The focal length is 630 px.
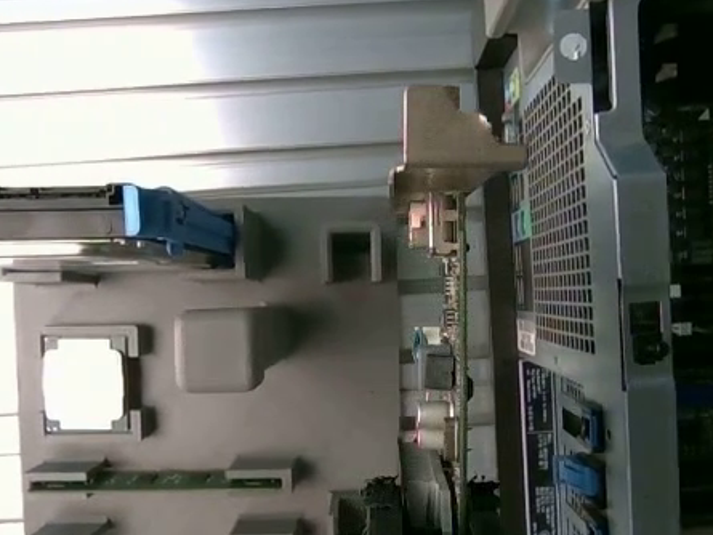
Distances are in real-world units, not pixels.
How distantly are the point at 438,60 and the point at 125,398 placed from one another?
0.259m

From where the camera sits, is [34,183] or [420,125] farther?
[34,183]

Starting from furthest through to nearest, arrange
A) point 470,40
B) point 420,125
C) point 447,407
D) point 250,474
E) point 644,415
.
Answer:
point 470,40, point 250,474, point 644,415, point 447,407, point 420,125

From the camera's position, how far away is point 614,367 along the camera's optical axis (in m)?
0.199

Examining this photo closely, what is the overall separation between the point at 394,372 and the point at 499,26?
0.616 ft

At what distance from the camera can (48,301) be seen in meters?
0.368

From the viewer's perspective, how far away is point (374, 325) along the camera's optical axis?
1.185 ft

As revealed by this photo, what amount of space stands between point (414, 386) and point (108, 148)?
0.224 metres

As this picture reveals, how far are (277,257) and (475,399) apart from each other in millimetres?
141

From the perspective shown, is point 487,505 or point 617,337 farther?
point 617,337

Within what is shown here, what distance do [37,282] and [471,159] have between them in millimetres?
286

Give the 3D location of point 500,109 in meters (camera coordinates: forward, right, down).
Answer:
(0.347, 0.079, -0.086)

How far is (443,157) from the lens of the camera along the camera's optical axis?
0.127 m

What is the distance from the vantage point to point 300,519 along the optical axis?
0.354 m

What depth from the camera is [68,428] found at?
35.0 centimetres

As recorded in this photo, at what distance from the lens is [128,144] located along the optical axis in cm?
37.7

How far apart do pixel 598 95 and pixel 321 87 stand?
0.636ft

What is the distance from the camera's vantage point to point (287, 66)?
14.68 inches

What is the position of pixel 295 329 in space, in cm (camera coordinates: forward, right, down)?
(36.3, -3.4, 3.6)

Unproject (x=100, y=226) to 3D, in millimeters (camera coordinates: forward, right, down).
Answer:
(217, -85, -13)

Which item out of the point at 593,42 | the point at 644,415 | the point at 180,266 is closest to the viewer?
the point at 644,415

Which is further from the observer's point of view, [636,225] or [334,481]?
[334,481]

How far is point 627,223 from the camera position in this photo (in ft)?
0.636
